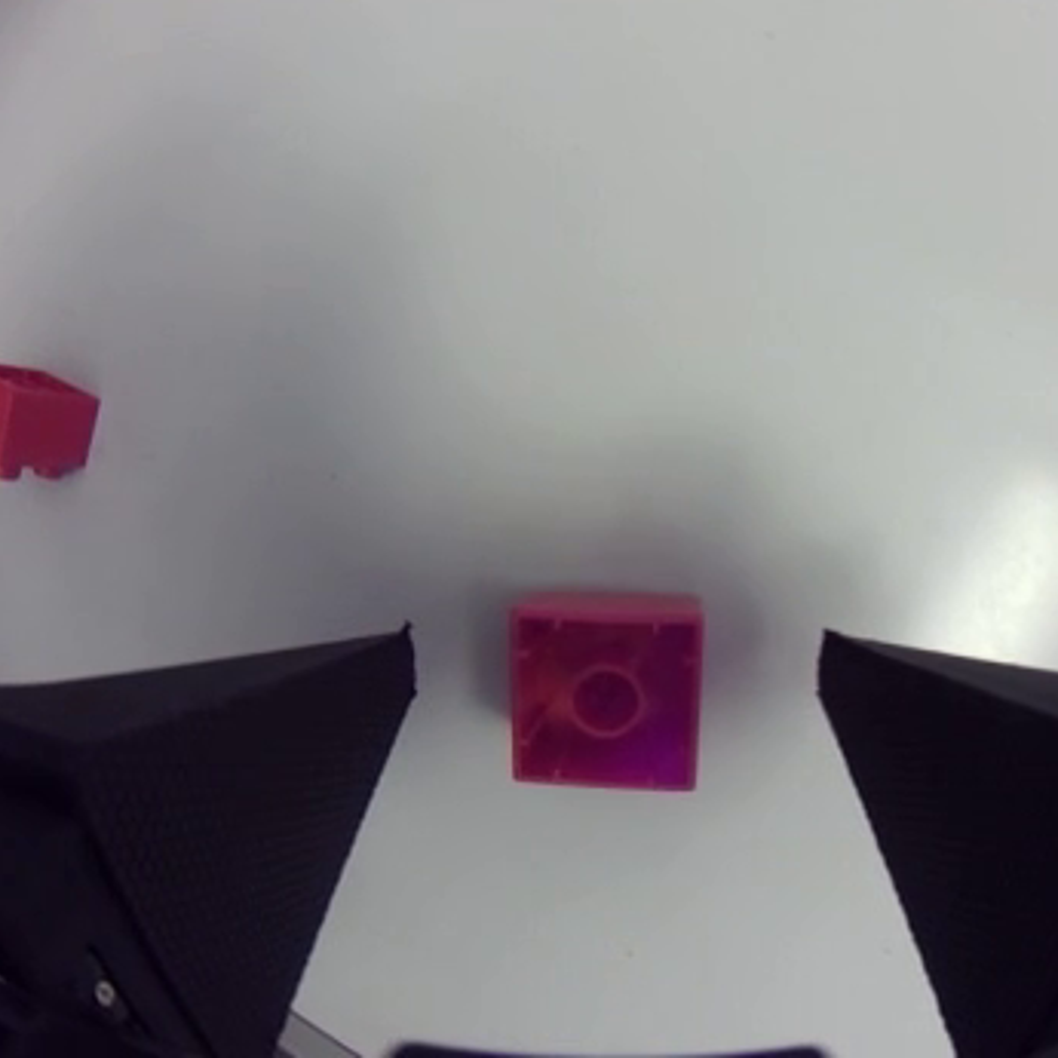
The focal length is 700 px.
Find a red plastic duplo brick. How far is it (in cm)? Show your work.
Location: (602, 645)
Endpoints: (514, 688), (698, 693)
Size in pixels = √((698 - 514)² + (693 - 688)²) = 184 px
Real size ≈ 3.1 cm
Depth = focal length × real size / size in pixels = 700 × 3.1 / 184 = 11.8 cm
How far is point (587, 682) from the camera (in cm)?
11.2
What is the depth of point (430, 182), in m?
0.137
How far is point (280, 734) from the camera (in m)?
0.067
